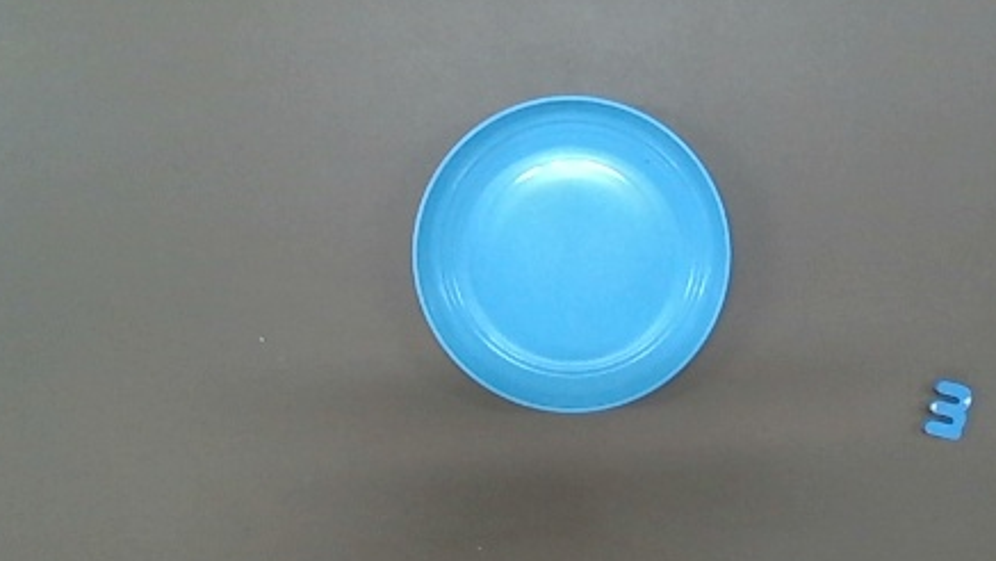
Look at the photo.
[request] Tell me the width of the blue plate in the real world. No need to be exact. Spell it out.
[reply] Eight inches.
